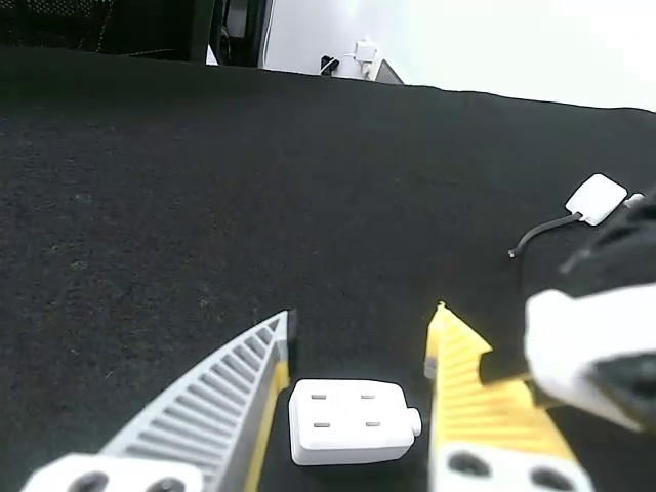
Judging by eye, the outlet socket seen at 354,421 is 7.4 inches from the camera.
The distance between the lens and the point at 414,371 is 9.4 inches.
In this image, the depth of the point at 290,83 is roughly 16.5 inches.
Depth-wise, the point at 65,238 exceeds the point at 581,268 by 6.2 inches.
The point at 290,33 sits 57.4 inches from the camera.
From the viewpoint of this photo, the point at 561,207 is 15.3 inches away.
Seen from the camera, the point at 273,292 lies at a depth of 9.8 inches.
